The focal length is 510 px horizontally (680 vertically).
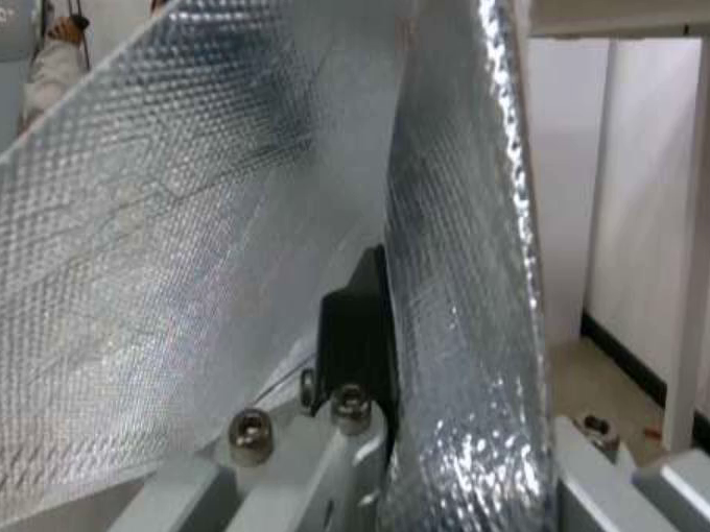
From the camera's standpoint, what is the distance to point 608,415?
1.195 m

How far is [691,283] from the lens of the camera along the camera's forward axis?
99.5 cm

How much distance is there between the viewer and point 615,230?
53.72 inches

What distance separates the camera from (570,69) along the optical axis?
1312mm

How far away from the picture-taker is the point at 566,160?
1374mm

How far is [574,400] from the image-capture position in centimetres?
125.6

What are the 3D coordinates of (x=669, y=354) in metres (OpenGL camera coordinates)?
(0.737, -0.155, -1.192)

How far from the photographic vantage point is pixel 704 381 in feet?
3.556

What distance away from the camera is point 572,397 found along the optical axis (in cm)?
125.6

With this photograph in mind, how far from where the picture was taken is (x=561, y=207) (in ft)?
4.610

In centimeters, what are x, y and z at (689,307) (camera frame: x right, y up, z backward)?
(66.3, -6.2, -100.8)

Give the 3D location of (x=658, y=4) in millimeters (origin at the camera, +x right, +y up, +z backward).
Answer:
(248, 160, -414)
